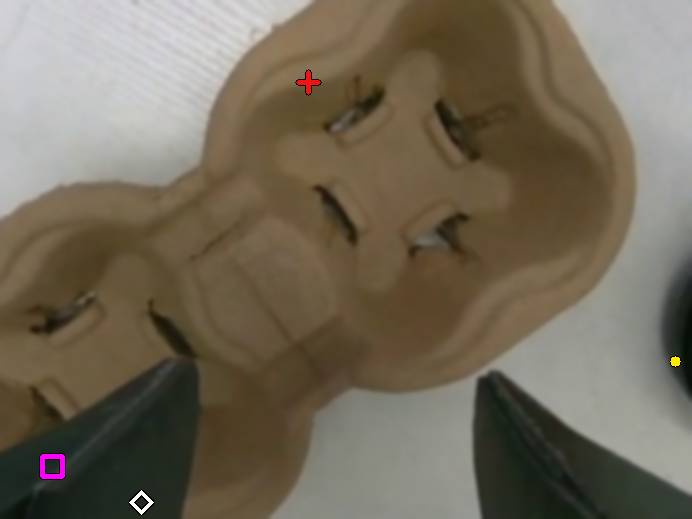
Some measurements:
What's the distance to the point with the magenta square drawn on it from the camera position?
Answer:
9.1 centimeters
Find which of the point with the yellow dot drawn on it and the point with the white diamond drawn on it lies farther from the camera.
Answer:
the point with the yellow dot drawn on it
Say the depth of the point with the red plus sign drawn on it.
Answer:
20.2 centimeters
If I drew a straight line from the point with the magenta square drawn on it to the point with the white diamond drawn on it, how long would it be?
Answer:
2.5 centimeters
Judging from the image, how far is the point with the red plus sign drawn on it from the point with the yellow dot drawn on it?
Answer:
18.5 centimeters
